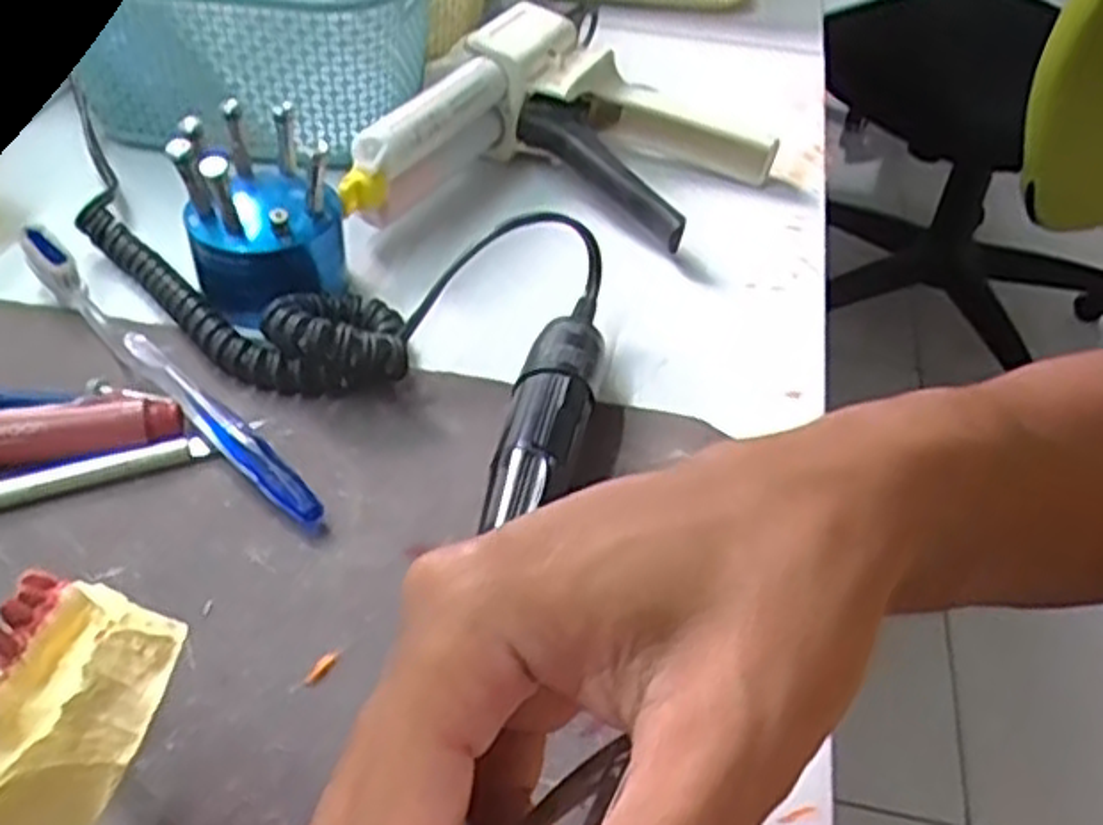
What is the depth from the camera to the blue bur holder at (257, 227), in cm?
39.3
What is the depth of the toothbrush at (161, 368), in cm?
35.5
